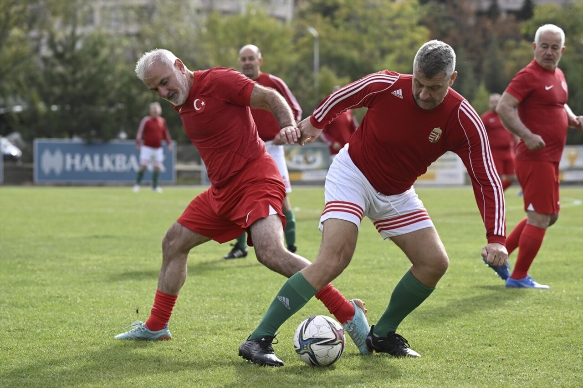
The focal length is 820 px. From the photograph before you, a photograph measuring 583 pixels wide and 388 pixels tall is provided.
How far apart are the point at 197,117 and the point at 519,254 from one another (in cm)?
377

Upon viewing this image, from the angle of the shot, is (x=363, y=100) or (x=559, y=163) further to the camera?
(x=559, y=163)

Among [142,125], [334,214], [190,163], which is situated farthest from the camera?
[190,163]

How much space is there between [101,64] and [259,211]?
30.9 meters

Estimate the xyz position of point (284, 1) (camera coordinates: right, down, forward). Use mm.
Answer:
(-635, -17322, 73625)

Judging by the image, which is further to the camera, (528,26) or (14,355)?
(528,26)

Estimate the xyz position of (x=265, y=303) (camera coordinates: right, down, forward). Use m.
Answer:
(-0.22, 0.92, 6.91)

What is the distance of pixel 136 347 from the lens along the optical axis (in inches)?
212

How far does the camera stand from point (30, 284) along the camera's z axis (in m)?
7.77

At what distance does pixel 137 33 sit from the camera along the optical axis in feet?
181

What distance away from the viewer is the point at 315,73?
4731 centimetres

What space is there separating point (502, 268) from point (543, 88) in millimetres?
1780

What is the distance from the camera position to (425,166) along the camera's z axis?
201 inches

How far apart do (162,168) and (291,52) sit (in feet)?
98.2

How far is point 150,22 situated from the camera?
5303 centimetres

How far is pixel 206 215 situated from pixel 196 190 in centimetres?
2075

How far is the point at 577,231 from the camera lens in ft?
42.6

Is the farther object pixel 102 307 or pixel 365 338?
pixel 102 307

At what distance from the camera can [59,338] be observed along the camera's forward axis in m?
5.60

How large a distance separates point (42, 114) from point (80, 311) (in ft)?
92.0

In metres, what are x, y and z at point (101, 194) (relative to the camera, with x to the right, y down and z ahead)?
(-5.41, 0.00, 23.31)

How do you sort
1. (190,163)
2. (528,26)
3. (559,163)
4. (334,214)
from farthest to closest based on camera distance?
(528,26), (190,163), (559,163), (334,214)

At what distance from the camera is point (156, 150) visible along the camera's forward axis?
24188mm
